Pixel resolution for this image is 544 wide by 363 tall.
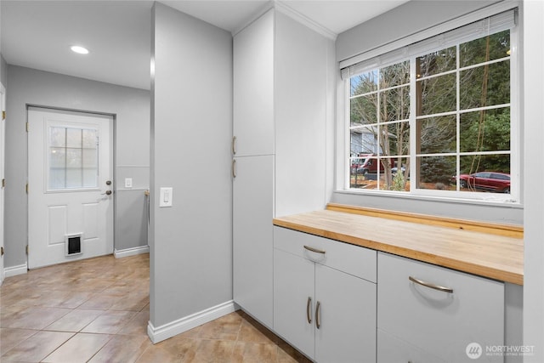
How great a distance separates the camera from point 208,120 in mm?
2145

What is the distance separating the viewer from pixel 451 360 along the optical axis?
1018mm

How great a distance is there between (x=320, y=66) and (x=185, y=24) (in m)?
1.12

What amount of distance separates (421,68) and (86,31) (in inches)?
111

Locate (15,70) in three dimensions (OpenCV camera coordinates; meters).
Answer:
(-2.97, -1.29, 3.02)

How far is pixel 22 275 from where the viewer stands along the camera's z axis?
3059 mm

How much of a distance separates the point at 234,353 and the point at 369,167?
1.79 metres

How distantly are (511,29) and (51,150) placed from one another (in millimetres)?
4633

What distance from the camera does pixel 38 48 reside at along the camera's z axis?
263 centimetres

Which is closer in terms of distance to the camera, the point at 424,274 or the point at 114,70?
the point at 424,274

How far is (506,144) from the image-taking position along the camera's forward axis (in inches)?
61.9

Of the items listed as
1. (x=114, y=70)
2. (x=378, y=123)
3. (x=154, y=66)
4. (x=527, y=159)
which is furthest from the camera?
(x=114, y=70)

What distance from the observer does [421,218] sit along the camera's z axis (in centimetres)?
177

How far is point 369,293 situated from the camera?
1.29 m

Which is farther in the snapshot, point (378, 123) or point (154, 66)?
point (378, 123)

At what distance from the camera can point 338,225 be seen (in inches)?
64.5

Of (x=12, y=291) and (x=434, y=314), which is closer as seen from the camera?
(x=434, y=314)

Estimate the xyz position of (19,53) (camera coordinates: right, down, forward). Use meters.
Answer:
(-2.64, -1.34, 2.74)

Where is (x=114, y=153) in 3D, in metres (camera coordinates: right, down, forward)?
(-2.28, -0.41, 3.77)

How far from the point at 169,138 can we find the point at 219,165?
46 centimetres

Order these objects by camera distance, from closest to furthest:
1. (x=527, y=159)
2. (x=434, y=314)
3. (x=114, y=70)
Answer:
1. (x=527, y=159)
2. (x=434, y=314)
3. (x=114, y=70)

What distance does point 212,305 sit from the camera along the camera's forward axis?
2.18 metres

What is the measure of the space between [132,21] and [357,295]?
262 cm
